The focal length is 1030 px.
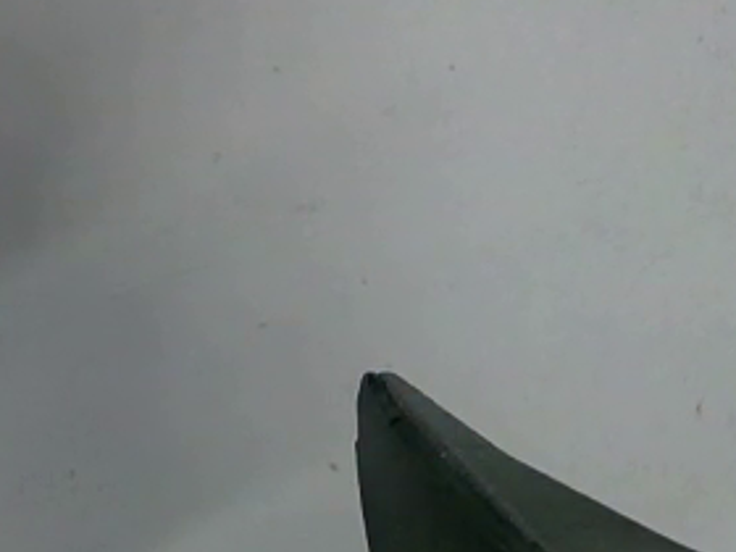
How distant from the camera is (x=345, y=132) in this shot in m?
0.290

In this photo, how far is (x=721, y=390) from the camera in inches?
15.44

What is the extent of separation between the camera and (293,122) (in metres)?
0.280

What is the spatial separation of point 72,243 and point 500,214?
136 millimetres

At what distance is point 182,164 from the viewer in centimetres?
26.4

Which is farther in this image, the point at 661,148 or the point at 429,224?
the point at 661,148

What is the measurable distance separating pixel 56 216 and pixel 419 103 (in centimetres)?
11.2

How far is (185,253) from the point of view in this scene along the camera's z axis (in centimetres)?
26.8

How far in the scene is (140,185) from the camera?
258 millimetres

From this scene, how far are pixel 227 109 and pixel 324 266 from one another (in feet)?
0.177

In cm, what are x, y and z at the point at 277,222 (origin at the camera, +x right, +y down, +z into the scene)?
(-2.5, -1.5, 28.2)

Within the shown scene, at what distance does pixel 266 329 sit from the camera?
0.286 metres

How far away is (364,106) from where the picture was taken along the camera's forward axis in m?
0.292

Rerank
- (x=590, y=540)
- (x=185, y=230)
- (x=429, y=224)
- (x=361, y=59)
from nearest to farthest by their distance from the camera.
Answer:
(x=590, y=540)
(x=185, y=230)
(x=361, y=59)
(x=429, y=224)

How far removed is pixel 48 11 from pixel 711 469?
0.285 m

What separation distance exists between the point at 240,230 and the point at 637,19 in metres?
0.151

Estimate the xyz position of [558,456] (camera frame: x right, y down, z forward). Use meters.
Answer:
(0.061, 0.059, 0.354)

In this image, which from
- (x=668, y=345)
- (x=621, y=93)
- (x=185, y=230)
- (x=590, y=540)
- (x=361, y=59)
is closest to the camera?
(x=590, y=540)

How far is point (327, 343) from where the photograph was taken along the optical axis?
0.977 ft

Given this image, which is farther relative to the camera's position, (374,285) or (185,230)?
(374,285)

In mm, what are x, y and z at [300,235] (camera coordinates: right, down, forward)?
(-19, -11, 287)

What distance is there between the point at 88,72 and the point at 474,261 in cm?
13.3

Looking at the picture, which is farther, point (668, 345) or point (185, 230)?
point (668, 345)
